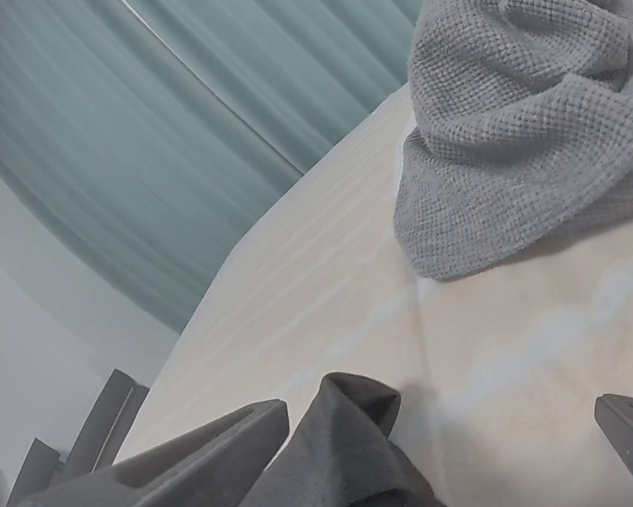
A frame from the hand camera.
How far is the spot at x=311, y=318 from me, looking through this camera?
29 centimetres
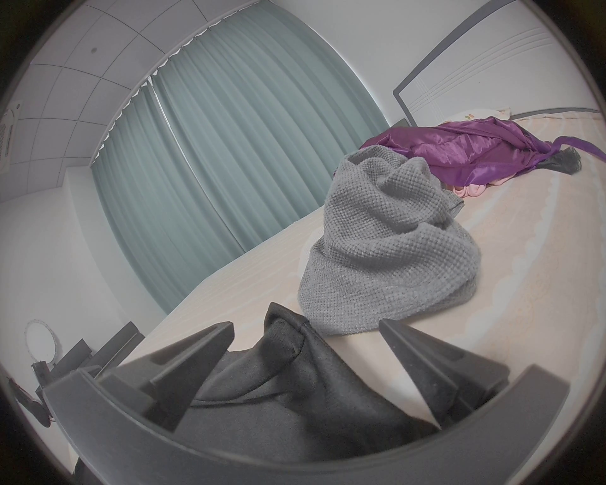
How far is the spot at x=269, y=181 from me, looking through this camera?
130 centimetres
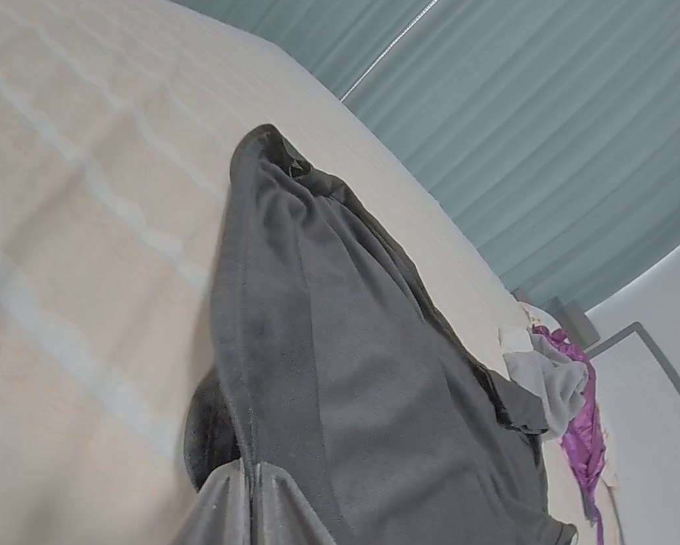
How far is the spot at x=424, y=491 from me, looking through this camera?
18 centimetres
